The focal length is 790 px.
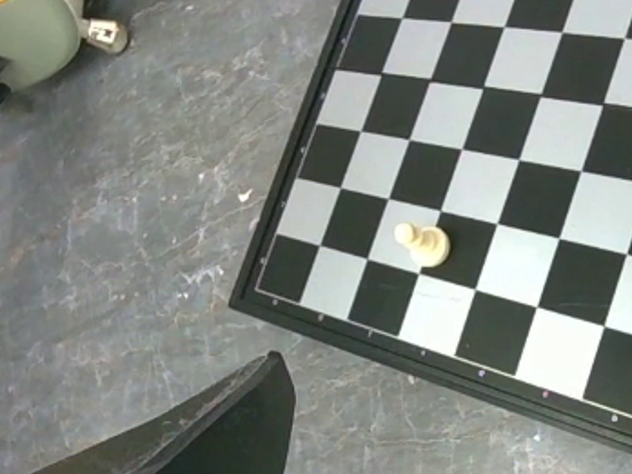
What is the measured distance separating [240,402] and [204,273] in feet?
1.39

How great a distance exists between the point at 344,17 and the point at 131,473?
0.44 m

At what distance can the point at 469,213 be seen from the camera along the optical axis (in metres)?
0.40

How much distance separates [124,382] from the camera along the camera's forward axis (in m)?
0.56

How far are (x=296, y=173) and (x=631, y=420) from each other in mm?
251

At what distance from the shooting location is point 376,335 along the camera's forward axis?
419 mm

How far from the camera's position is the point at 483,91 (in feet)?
1.38

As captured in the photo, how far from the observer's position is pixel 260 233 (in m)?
0.49

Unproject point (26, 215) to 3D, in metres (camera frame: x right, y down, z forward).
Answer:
(-0.220, -0.015, 0.681)

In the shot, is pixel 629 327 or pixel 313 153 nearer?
pixel 629 327

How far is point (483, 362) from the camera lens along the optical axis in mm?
375

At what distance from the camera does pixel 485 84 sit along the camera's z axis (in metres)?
0.42

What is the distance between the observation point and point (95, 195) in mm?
636

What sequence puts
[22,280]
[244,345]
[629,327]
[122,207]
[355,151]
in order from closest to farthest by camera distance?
1. [629,327]
2. [355,151]
3. [244,345]
4. [122,207]
5. [22,280]

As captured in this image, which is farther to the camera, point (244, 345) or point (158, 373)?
point (158, 373)

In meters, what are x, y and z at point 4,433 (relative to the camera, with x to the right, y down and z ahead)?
(-0.219, 0.143, 0.619)

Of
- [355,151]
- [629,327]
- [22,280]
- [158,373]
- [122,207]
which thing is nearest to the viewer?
[629,327]

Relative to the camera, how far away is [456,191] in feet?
1.36

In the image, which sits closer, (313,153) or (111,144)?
(313,153)

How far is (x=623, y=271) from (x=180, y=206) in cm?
32.8

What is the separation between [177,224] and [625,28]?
327 mm

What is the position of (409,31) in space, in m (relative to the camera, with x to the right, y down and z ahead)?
(0.056, -0.120, 0.466)

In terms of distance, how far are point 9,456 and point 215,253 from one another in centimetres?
21.9
